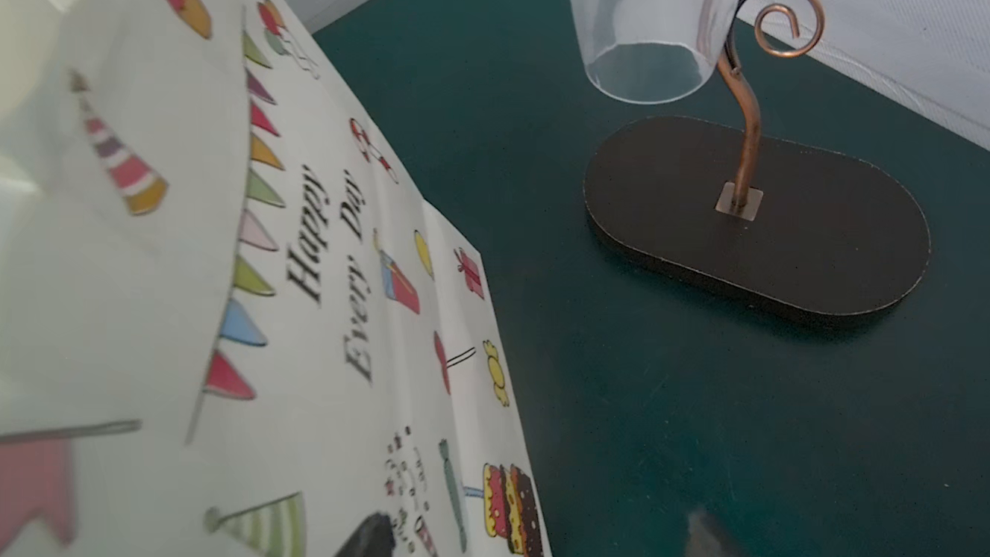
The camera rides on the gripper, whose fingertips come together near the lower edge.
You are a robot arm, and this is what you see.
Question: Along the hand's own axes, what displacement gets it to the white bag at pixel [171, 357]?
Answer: 3.0 inches to the left, then 0.9 inches up, then 0.9 inches forward

